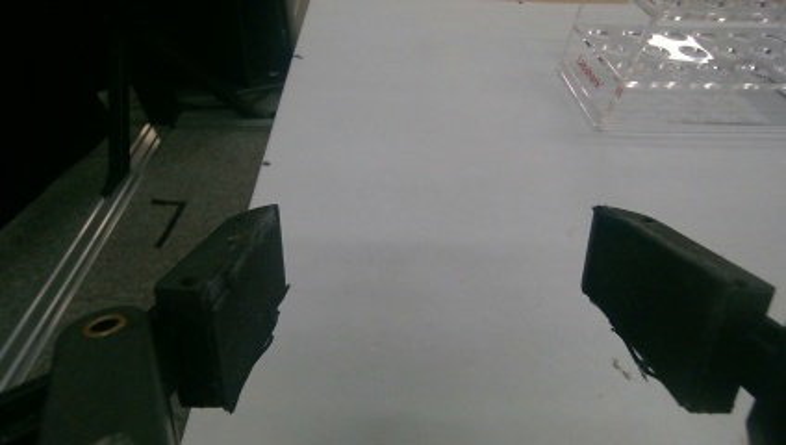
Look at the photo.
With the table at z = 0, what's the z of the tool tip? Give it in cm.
Roughly 6.0 centimeters.

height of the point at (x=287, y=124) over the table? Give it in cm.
Roughly 0.0 centimeters.

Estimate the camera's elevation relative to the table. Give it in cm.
Roughly 14.4 centimeters.

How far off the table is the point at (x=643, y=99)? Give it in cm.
Roughly 1.6 centimeters.

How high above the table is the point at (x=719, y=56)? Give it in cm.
Roughly 4.7 centimeters.

